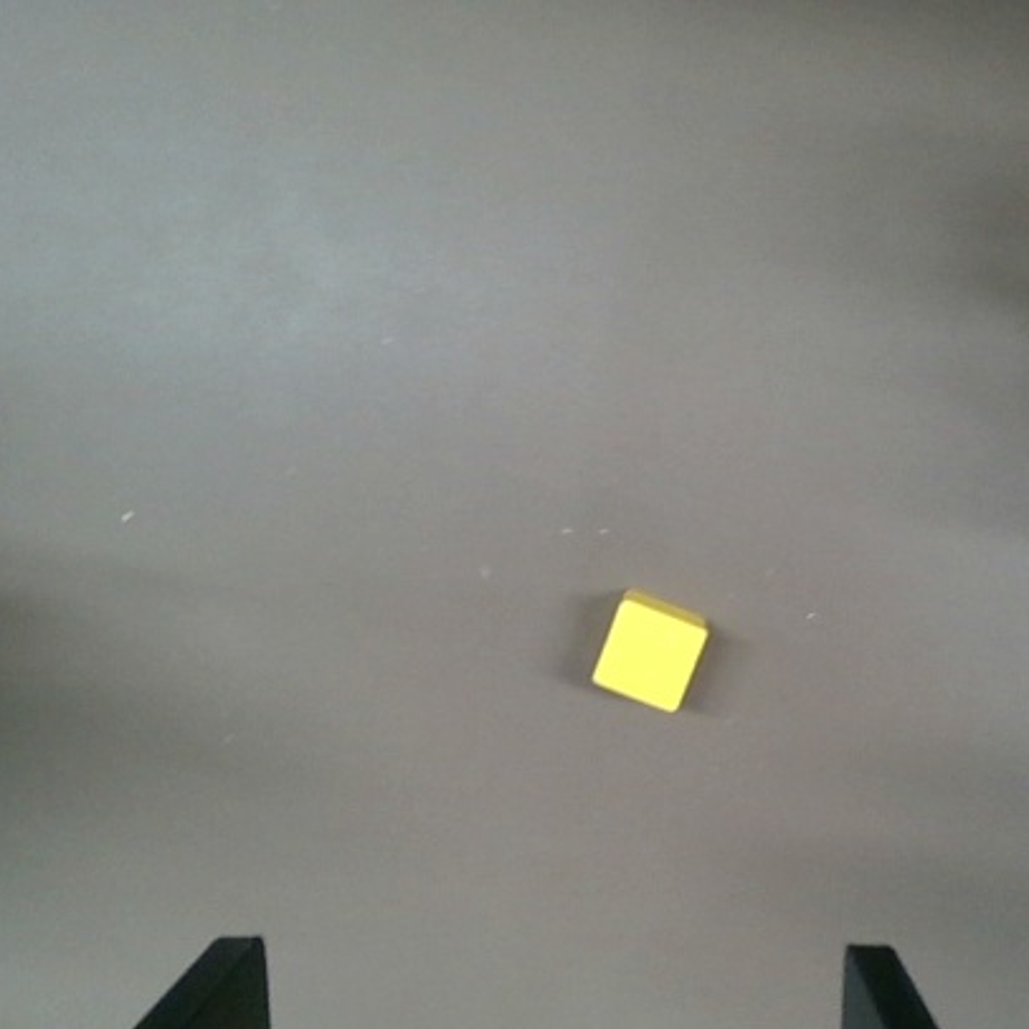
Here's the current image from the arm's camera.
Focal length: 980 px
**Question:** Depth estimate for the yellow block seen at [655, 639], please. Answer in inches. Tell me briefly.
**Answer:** The yellow block seen at [655, 639] appears at a camera distance of 21.6 in.

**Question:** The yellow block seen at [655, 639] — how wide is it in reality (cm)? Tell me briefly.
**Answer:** The span of the yellow block seen at [655, 639] from edge to edge is 4.9 cm.

